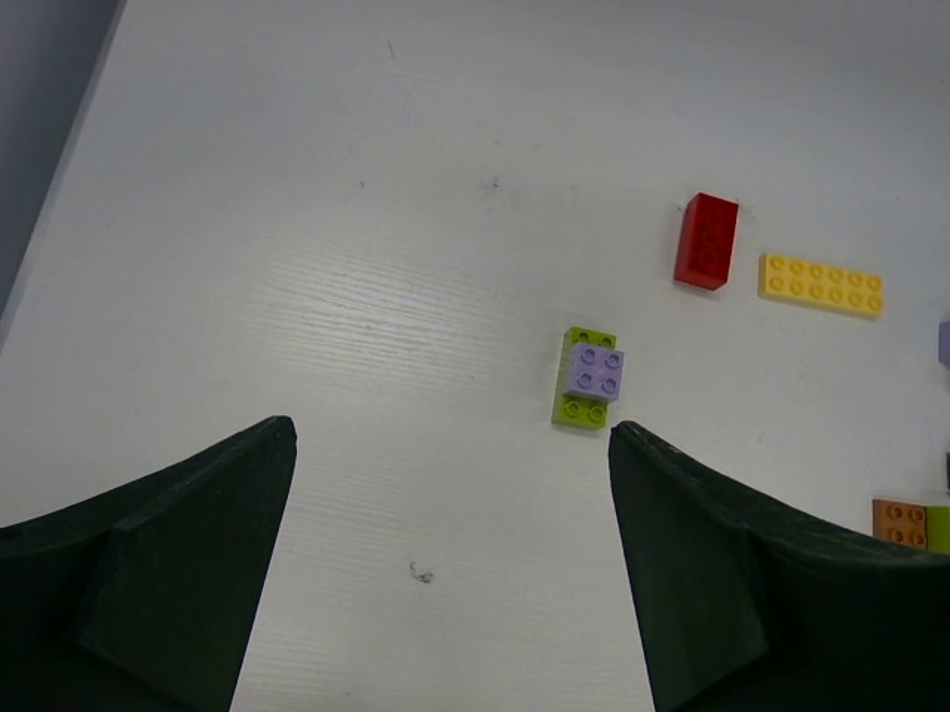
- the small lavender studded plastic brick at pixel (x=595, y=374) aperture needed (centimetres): 3.3
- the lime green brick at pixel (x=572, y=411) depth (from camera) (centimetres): 37.8
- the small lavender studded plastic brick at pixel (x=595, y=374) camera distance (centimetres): 36.5
